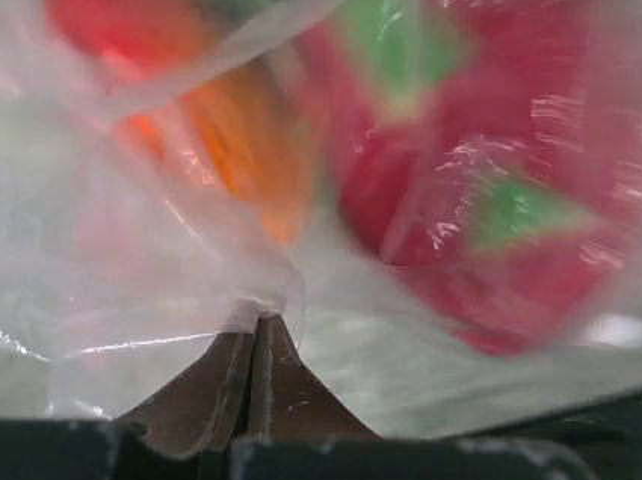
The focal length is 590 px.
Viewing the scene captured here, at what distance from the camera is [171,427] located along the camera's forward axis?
0.244 feet

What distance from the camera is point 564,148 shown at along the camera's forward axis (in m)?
0.225

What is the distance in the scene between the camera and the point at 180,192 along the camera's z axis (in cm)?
25.9

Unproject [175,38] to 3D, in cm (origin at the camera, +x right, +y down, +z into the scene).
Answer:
(-5.5, -7.7, 22.4)

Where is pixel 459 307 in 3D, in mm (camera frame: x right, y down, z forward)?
(62, 30, 268)

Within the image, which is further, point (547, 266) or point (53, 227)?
point (53, 227)

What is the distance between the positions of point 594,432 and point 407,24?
0.709 ft

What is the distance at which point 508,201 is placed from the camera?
0.784 ft

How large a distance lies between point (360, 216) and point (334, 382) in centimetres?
9.4

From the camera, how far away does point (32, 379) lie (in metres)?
0.330

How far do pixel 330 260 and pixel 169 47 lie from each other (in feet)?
0.366

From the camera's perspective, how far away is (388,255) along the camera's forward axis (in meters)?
0.260

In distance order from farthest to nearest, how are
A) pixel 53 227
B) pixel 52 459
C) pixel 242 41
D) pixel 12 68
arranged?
1. pixel 53 227
2. pixel 12 68
3. pixel 242 41
4. pixel 52 459

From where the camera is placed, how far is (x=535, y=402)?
0.955 ft

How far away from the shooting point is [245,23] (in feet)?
0.714

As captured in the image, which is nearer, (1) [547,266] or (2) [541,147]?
(2) [541,147]

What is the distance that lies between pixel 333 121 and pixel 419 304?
9.3cm

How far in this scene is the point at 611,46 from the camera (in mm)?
204

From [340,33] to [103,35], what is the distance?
92 mm

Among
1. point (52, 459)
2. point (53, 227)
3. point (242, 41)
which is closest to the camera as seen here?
point (52, 459)

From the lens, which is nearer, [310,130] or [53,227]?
[310,130]

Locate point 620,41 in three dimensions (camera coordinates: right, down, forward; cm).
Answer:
(9.9, -6.6, 20.2)

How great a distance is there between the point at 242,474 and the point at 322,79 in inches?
8.10
